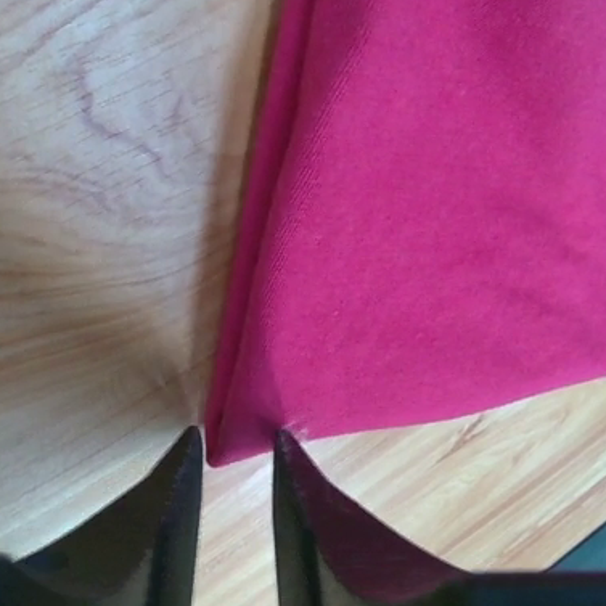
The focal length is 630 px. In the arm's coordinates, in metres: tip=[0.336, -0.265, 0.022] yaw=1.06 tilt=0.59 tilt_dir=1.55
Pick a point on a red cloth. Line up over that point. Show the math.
Red cloth: pixel (495, 198)
Going straight down, the gripper lands at: (225, 437)
Gap right in the picture: about 0.072 m
Gap up in the picture: about 0.049 m
Picture right, in the arm's axes = (cos(yaw), sin(yaw)) = (cos(1.06), sin(1.06)) = (0.489, 0.872)
Picture up, in the arm's axes = (-sin(yaw), cos(yaw)) = (-0.872, 0.489)
Move = gap right * picture right + gap up * picture up = 0.072 * (0.489, 0.872) + 0.049 * (-0.872, 0.489) = (-0.008, 0.087) m
Goal = tip + move = (0.336, -0.265) + (-0.008, 0.087) = (0.328, -0.178) m
Length of the move = sqrt((-0.008)^2 + 0.087^2) = 0.087 m
Lined up to begin with (within 0.02 m)? 0.087 >= 0.02, so no
